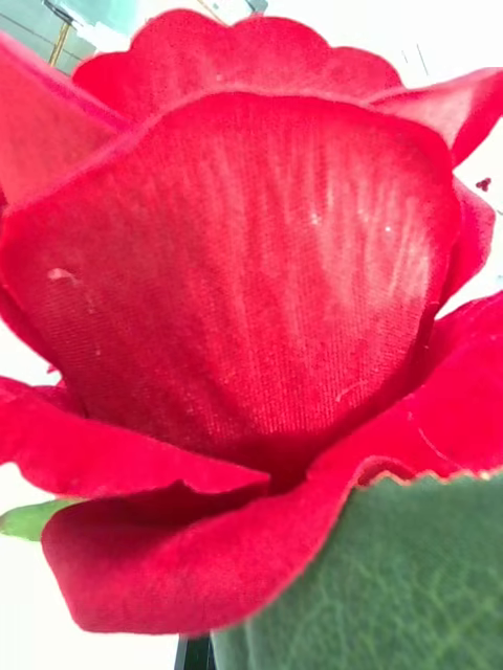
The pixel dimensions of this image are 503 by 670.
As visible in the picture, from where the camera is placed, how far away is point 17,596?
0.383m

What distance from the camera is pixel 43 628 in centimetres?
37.7

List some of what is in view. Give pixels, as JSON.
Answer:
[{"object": "red flower", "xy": [241, 294]}, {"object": "large green leaf", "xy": [389, 576]}]

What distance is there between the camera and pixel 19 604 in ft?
1.246

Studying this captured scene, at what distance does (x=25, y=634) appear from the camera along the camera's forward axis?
1.202 ft

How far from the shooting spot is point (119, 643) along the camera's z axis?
403 mm

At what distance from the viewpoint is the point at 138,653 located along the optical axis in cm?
40.5

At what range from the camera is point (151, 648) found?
0.415m
